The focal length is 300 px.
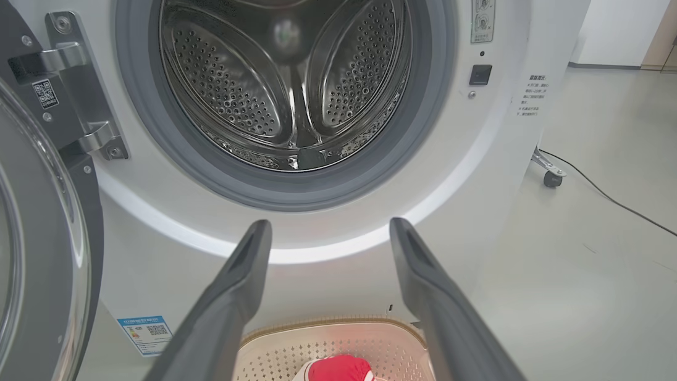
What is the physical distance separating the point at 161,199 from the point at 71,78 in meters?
0.139

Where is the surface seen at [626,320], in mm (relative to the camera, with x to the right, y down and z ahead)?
(545, 247, 575)

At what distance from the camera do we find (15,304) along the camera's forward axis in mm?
172

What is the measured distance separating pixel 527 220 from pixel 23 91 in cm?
96.0

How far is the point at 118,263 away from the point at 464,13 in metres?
0.442

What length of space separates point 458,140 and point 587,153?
1167mm

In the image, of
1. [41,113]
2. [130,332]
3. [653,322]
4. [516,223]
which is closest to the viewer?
[41,113]

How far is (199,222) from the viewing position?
341 millimetres

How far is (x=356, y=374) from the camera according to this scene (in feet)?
1.272

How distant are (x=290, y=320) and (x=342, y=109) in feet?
1.313

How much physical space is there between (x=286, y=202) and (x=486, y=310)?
45.9 cm

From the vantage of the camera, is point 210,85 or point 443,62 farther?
point 210,85

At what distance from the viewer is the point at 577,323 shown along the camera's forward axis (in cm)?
56.9

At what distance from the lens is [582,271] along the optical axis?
0.676 metres

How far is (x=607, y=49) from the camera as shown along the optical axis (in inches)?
86.42

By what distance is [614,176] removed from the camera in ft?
3.352

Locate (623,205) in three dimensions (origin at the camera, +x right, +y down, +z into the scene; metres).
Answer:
(0.834, 0.045, 0.883)

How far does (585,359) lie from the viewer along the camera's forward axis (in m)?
0.512

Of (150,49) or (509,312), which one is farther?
(509,312)

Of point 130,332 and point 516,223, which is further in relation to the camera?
point 516,223

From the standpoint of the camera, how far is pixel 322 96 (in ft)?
1.990

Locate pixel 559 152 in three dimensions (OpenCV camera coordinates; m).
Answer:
(0.838, -0.145, 1.148)

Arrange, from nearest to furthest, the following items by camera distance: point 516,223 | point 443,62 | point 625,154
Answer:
point 443,62, point 516,223, point 625,154
